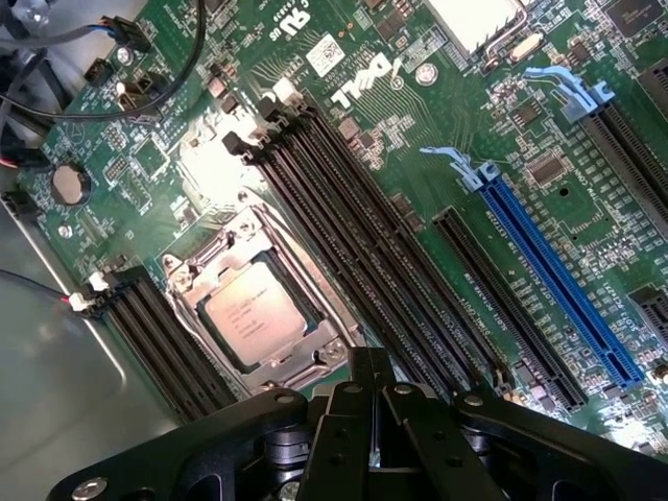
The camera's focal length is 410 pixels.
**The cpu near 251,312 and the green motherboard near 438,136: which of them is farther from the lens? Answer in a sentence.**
The cpu is the more distant one.

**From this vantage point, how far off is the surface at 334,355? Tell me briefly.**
Roughly 7.3 in from the viewpoint.

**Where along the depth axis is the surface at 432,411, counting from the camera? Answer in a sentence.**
The surface at 432,411 sits about 3.9 in away.

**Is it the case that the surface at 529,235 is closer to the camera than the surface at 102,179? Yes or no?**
Yes

